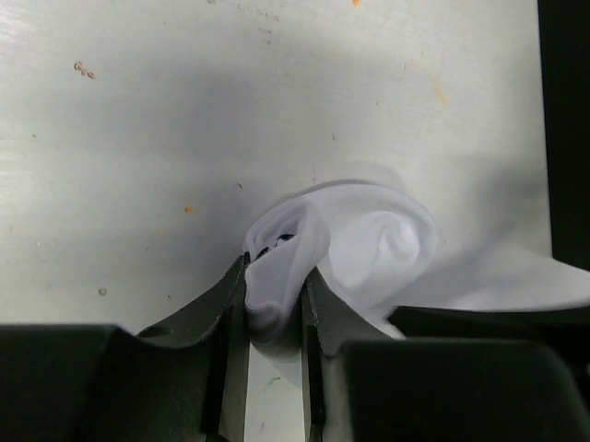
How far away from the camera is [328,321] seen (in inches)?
3.27

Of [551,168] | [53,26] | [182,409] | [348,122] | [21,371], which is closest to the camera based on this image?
[21,371]

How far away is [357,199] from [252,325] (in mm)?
83

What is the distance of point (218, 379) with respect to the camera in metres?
0.080

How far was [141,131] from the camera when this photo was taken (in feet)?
0.400

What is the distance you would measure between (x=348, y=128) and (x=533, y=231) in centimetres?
21.7

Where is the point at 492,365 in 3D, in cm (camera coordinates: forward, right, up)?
(3.2, 1.8, -1.3)

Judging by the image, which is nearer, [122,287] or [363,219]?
[122,287]

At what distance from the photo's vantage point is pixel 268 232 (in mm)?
158

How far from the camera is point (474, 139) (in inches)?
8.46

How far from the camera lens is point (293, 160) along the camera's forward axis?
156 mm

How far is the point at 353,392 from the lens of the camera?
4.3 centimetres

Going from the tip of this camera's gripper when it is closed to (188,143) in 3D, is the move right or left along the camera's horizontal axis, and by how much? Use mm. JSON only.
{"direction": "left", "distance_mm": 32}

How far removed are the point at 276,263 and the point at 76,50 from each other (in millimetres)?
94

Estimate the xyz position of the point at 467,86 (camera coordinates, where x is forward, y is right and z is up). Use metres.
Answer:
(0.197, 0.096, 0.076)

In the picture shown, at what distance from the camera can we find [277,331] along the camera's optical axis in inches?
4.97

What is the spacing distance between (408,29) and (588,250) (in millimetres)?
241

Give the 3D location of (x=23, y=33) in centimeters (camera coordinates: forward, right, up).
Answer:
(9.9, -7.5, 5.3)

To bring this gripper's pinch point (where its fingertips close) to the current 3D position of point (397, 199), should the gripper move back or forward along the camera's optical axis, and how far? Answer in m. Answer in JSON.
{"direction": "forward", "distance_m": 0.042}

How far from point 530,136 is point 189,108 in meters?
0.232

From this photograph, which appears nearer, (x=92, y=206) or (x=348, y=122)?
(x=92, y=206)

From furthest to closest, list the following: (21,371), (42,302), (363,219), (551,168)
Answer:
(551,168)
(363,219)
(42,302)
(21,371)

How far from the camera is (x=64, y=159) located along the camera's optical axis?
113 millimetres

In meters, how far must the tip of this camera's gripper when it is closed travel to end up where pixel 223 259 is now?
0.025

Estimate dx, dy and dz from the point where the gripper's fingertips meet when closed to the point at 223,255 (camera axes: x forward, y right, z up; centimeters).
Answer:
(0.4, -2.4, 0.4)

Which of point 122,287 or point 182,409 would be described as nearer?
point 182,409

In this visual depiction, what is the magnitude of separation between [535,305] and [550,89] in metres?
0.209
